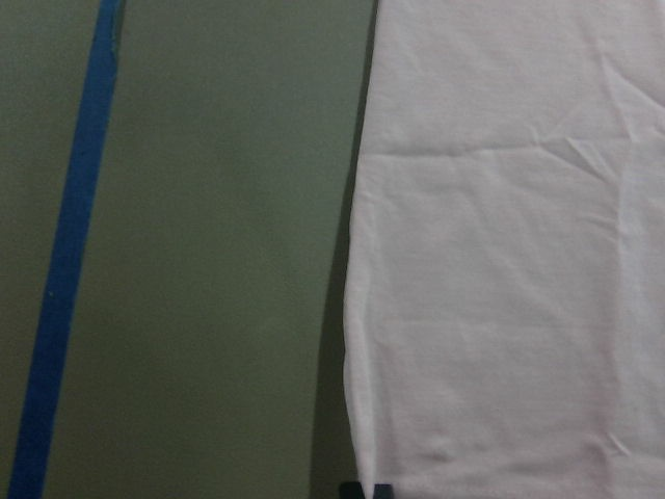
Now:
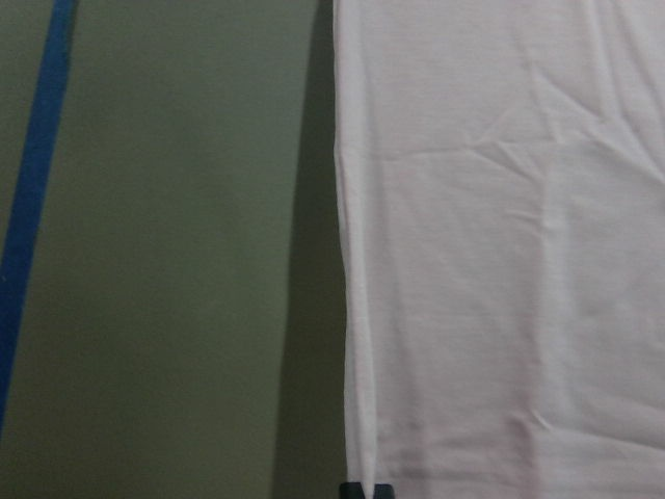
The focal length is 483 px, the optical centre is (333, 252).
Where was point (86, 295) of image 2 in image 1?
[137, 311]
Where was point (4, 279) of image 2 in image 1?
[51, 293]
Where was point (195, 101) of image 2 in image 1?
[250, 102]
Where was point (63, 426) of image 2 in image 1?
[114, 453]
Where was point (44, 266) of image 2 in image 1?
[92, 280]
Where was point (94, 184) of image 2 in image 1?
[144, 191]
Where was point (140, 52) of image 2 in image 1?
[192, 51]
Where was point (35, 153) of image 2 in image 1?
[83, 159]
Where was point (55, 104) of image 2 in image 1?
[103, 107]
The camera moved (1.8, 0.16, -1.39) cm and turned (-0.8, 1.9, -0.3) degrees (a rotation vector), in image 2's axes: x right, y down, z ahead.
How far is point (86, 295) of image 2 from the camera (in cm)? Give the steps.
In image 1: (137, 311)
Lens distortion: small
Corrected for the turn = (137, 311) rotated by (0.8, -1.9, 0.3) degrees = (118, 304)
Shift in x = 118 - 86 = 32 px
Pixels from centre = 118 - 333 = -215 px
Depth = (focal length * move right - pixels from centre * move ahead) / shift = (483 * 1.8 - (-215) * (-1.39)) / 32 = (869.4 - 298.85) / 32 = 570.55 / 32 = 17.8 cm
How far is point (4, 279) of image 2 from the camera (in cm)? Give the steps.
In image 1: (51, 293)
Lens distortion: small
Corrected for the turn = (51, 293) rotated by (0.8, -1.9, 0.3) degrees = (29, 285)
Shift in x = 29 - 4 = 25 px
Pixels from centre = 29 - 333 = -304 px
Depth = (focal length * move right - pixels from centre * move ahead) / shift = (483 * 1.8 - (-304) * (-1.39)) / 25 = (869.4 - 422.56) / 25 = 446.84 / 25 = 17.9 cm
